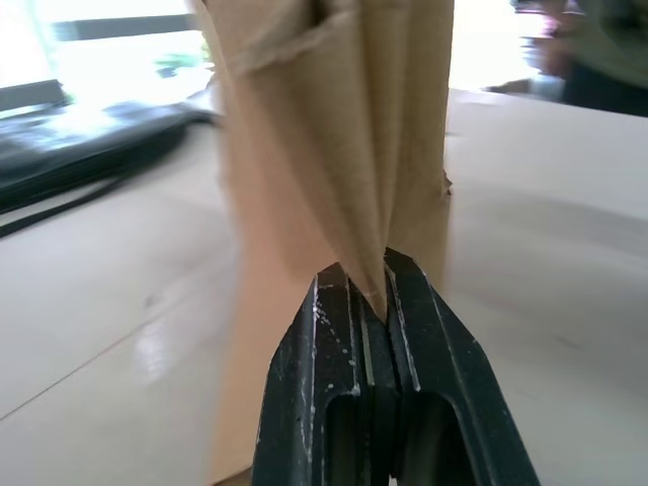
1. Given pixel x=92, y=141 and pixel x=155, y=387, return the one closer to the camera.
Of pixel x=92, y=141 and pixel x=155, y=387, the camera is closer to pixel x=155, y=387.
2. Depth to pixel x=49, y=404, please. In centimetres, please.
Measured from the camera, pixel x=49, y=404 is 18.7cm away.
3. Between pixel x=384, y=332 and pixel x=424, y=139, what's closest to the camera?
Between pixel x=384, y=332 and pixel x=424, y=139, the one that comes first in depth is pixel x=384, y=332.
